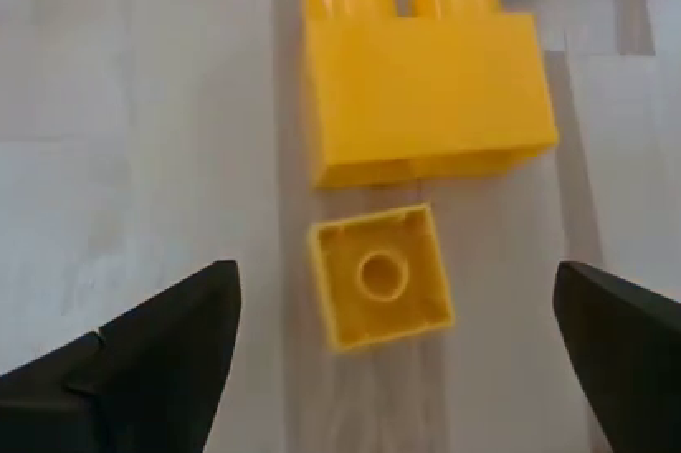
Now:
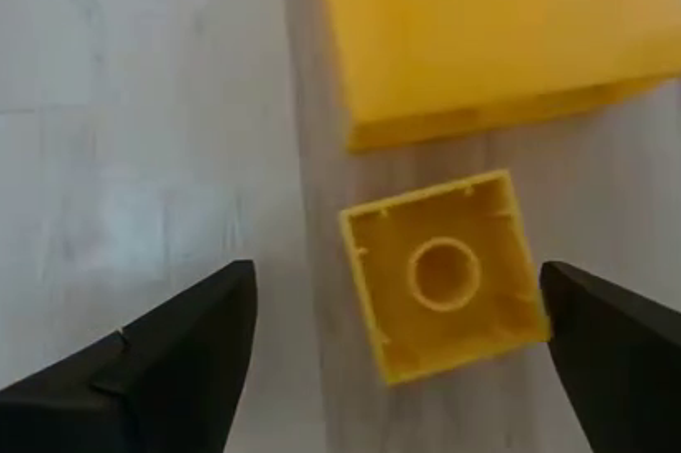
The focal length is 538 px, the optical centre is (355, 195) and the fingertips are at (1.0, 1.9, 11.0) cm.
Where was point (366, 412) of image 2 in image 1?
[316, 379]
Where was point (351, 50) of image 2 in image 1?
[326, 116]
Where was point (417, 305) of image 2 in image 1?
[362, 296]
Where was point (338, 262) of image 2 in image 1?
[303, 268]
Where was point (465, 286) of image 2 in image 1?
[397, 285]
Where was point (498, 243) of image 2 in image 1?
[421, 256]
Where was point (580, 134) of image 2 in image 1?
[487, 190]
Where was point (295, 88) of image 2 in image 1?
[278, 140]
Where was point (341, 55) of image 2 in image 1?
[319, 117]
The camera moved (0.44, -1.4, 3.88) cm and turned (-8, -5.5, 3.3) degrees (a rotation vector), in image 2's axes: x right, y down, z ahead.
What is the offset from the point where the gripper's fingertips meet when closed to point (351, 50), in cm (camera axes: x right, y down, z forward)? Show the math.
Match in image 1: (326, 116)
Lens distortion: small
Without the rotation = (326, 116) rotated by (8, 5.5, -3.3) degrees = (371, 38)
Disparity in x = 371 - 351 = 20 px
Pixels from centre = 371 - 355 = 16 px
Depth = (focal length * move right - pixels from centre * move ahead) / disparity = (538 * 0.44 - 16 * 3.88) / 20 = (236.72 - 62.08) / 20 = 174.64 / 20 = 8.7 cm
Right of the camera = (x - centre x) * depth / focal length = (351 - 355) * 8.7 / 538 = -0.1 cm
Down from the camera = (y - centre y) * depth / focal length = (50 - 195) * 8.7 / 538 = -2.3 cm
From the fingertips = (right, down, depth) - fingertips = (-0.1, -2.3, 8.7) - (1.0, 1.9, 11.0) = (-1.1, -4.2, -2.3) cm
Would closing now pinch that exact spot? no
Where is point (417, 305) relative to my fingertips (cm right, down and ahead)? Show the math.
Match in image 1: (362, 296)
Lens distortion: small
Without the rotation = (362, 296) rotated by (8, 5.5, -3.3) degrees = (417, 218)
Disparity in y = 218 - 305 = -87 px
Pixels from centre = 218 - 195 = 23 px
Depth = (focal length * move down - pixels from centre * move ahead) / disparity = (538 * (-1.4) - 23 * 3.88) / (-87) = (-753.2 - 89.24) / (-87) = -842.44 / (-87) = 9.7 cm
Right of the camera = (x - centre x) * depth / focal length = (417 - 355) * 9.7 / 538 = 1.1 cm
Down from the camera = (y - centre y) * depth / focal length = (305 - 195) * 9.7 / 538 = 2.0 cm
From the fingertips = (right, down, depth) - fingertips = (1.1, 2.0, 9.7) - (1.0, 1.9, 11.0) = (0.1, 0.1, -1.3) cm
Would closing now pinch that exact spot? yes
